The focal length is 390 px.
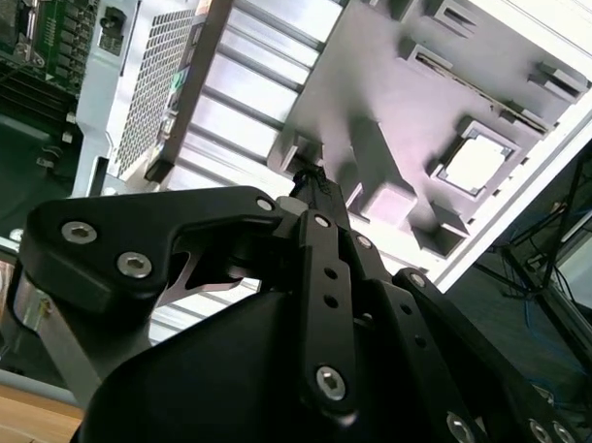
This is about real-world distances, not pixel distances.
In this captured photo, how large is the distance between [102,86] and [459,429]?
0.653 feet

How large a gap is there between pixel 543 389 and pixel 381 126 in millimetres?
2100

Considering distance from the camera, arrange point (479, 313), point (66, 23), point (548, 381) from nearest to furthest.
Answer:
point (66, 23), point (479, 313), point (548, 381)

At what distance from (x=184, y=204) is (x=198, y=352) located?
0.144 ft

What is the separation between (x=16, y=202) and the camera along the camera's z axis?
0.881 ft

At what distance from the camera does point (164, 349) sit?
0.066 meters

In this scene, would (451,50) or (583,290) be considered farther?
(583,290)

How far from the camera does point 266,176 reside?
39.6cm

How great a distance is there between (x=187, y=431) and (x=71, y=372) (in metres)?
0.031

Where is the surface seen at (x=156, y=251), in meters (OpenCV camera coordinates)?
(-0.029, 0.006, 0.080)

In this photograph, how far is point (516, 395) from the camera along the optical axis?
0.087m

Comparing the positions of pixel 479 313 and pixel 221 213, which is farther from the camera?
pixel 479 313

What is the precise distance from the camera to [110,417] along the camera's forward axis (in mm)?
52

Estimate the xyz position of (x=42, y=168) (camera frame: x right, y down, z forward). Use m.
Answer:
(-0.214, -0.045, 0.317)

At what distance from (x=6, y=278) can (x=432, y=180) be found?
521 mm

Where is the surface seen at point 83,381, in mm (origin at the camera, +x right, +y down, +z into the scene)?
(-38, 29, 68)

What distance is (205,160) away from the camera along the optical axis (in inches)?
15.30

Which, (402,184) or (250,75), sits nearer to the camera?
(402,184)

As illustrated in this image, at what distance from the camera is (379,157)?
0.938 feet

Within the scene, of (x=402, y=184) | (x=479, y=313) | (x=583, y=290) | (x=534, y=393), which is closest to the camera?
(x=534, y=393)

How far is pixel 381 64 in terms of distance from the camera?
331 millimetres

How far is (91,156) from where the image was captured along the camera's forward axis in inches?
8.72

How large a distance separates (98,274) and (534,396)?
3.91 inches
